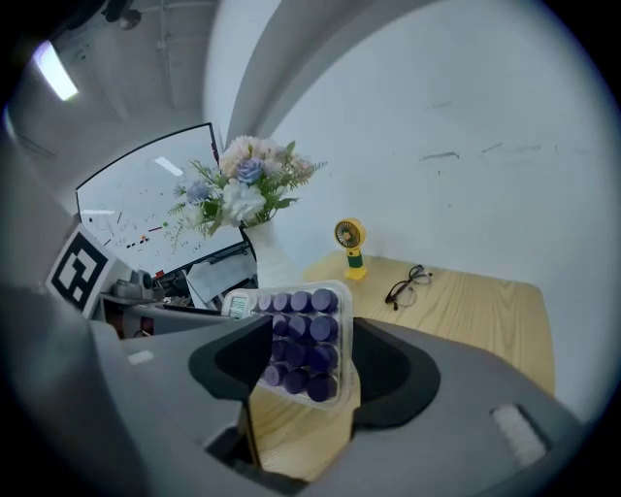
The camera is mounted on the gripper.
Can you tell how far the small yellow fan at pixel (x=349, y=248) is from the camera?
That's 35 cm.
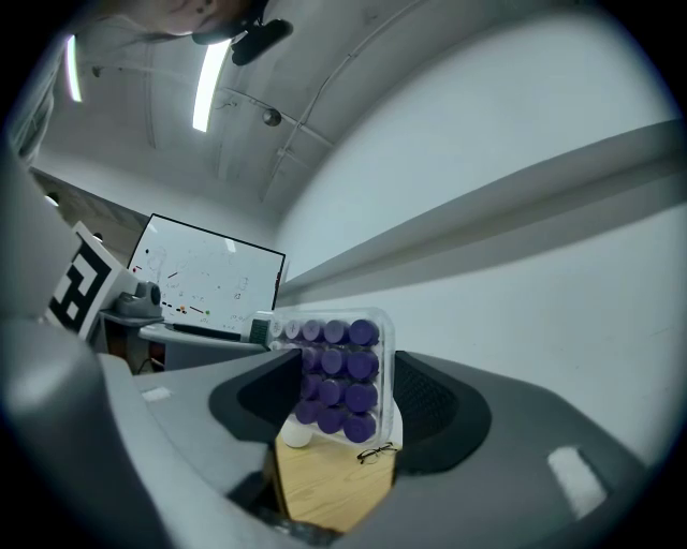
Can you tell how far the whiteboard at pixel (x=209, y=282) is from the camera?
That's 92 cm.
